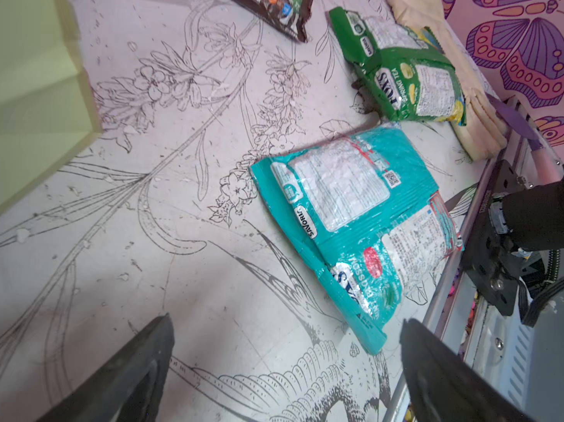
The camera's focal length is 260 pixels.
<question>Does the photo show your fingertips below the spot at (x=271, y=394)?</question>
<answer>no</answer>
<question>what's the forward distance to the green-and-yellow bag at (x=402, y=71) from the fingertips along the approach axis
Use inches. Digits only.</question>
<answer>8.2</answer>
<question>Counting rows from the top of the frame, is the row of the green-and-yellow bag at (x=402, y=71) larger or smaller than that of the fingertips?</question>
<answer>smaller</answer>
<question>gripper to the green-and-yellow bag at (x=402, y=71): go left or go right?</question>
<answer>right</answer>
